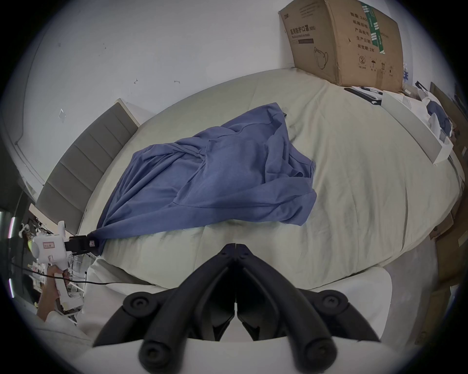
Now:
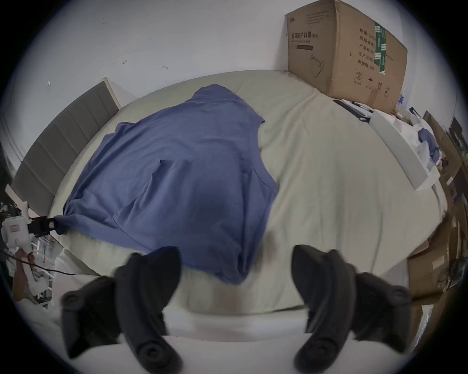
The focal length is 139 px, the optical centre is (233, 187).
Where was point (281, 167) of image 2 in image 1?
[311, 155]
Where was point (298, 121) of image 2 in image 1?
[317, 114]
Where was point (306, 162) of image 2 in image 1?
[331, 148]
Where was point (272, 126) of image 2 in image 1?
[295, 121]
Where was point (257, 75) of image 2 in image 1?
[268, 76]
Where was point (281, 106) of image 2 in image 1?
[298, 102]
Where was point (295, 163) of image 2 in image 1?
[322, 151]
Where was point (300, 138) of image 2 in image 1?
[322, 128]
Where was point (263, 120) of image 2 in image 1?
[286, 117]
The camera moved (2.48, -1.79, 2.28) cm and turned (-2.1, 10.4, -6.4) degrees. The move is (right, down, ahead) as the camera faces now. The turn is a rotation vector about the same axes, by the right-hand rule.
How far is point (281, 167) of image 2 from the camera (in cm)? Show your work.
Same point in image 1: (311, 155)
Lens distortion: too large to triangulate
Depth ≈ 21.8 cm
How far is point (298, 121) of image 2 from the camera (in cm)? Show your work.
Same point in image 1: (317, 114)
Lens distortion: too large to triangulate
Depth ≈ 29.3 cm
